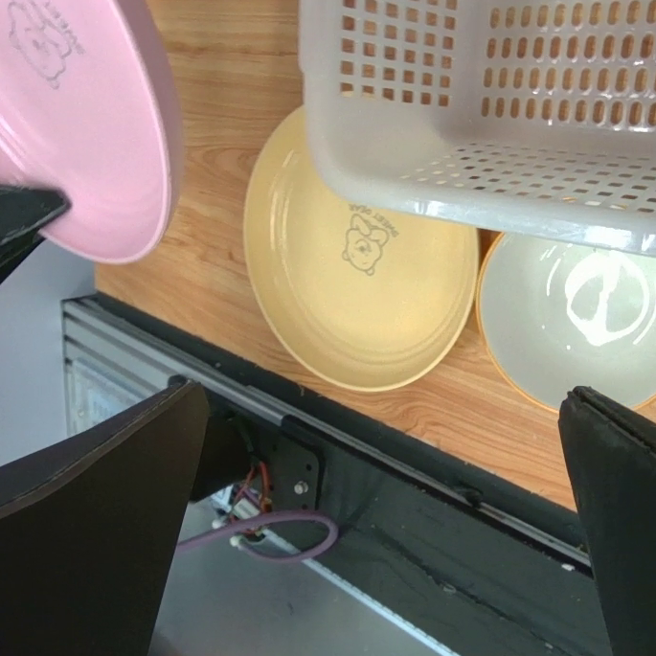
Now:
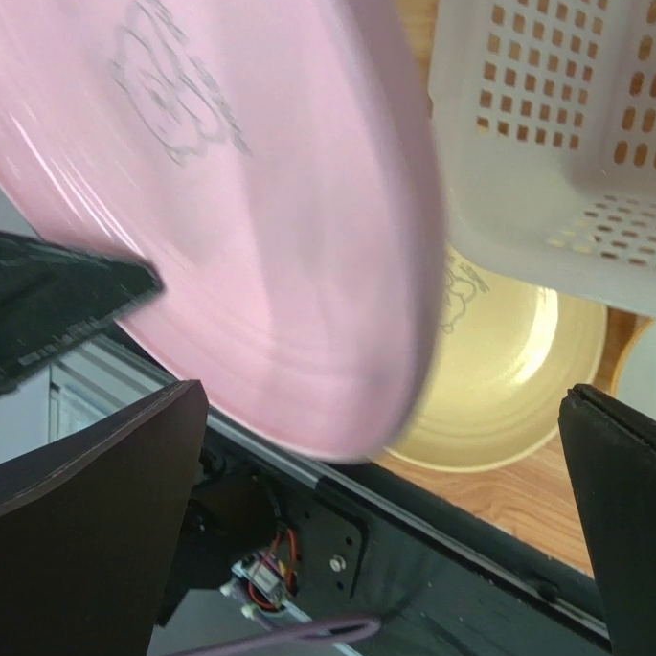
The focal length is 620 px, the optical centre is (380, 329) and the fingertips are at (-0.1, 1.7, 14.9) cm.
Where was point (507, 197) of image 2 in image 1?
[373, 146]
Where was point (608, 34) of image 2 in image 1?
[464, 9]
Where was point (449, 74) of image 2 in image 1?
[311, 50]
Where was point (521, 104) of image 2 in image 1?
[383, 71]
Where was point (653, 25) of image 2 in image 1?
out of view
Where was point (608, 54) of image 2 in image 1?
[466, 25]
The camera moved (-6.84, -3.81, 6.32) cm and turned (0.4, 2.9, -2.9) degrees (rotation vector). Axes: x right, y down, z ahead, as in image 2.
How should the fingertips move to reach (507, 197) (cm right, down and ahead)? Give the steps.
Same point in image 1: (373, 146)
Lens distortion: small
Without the rotation = (373, 146) rotated by (-0.4, -2.9, 2.9) degrees = (351, 150)
Disparity in x = 351 - 507 = -156 px
Pixels from centre = 351 - 380 = -29 px
Depth = (focal length * move right - pixels from centre * move ahead) / disparity = (620 * (-6.84) - (-29) * 6.32) / (-156) = (-4240.8 - (-183.28)) / (-156) = -4057.52 / (-156) = 26.0 cm
Right of the camera = (x - centre x) * depth / focal length = (507 - 380) * 26.0 / 620 = 5.3 cm
Down from the camera = (y - centre y) * depth / focal length = (197 - 329) * 26.0 / 620 = -5.5 cm
Offset = (right, down, depth) - fingertips = (5.3, -5.5, 26.0) - (-0.1, 1.7, 14.9) = (5.4, -7.2, 11.1) cm
Is that point where the fingertips would close? no
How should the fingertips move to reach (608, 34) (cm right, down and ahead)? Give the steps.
Same point in image 1: (464, 9)
Lens distortion: small
Without the rotation = (464, 9) rotated by (-0.4, -2.9, 2.9) degrees = (448, 20)
Disparity in x = 448 - 608 = -160 px
Pixels from centre = 448 - 380 = 68 px
Depth = (focal length * move right - pixels from centre * move ahead) / disparity = (620 * (-6.84) - 68 * 6.32) / (-160) = (-4240.8 - 429.76) / (-160) = -4670.56 / (-160) = 29.2 cm
Right of the camera = (x - centre x) * depth / focal length = (608 - 380) * 29.2 / 620 = 10.7 cm
Down from the camera = (y - centre y) * depth / focal length = (34 - 329) * 29.2 / 620 = -13.9 cm
Offset = (right, down, depth) - fingertips = (10.7, -13.9, 29.2) - (-0.1, 1.7, 14.9) = (10.8, -15.6, 14.3) cm
Is that point where the fingertips would close? no
